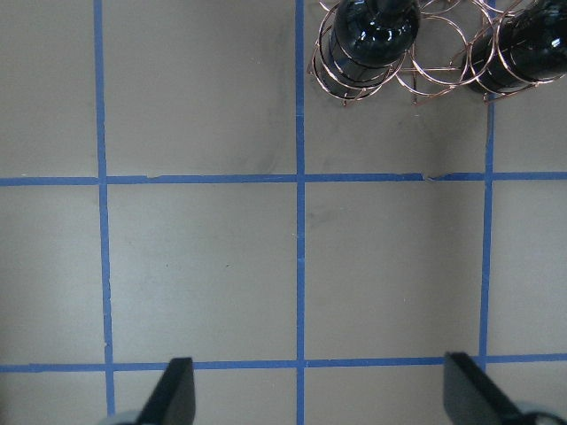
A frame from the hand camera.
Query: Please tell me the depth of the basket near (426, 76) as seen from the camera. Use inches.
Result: The basket near (426, 76) sits about 18.3 inches away.
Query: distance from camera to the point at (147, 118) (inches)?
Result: The depth is 19.8 inches.
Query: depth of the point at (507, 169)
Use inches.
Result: I'd say 20.5 inches.
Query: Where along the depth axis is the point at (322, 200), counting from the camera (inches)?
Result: Roughly 20.4 inches.
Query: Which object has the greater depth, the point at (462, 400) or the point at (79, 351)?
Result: Farther: the point at (79, 351)
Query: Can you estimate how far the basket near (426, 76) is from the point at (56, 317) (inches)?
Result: The distance is about 21.3 inches.
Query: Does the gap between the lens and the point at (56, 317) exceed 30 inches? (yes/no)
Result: No.
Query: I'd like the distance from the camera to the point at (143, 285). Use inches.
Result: Roughly 20.5 inches from the viewpoint.
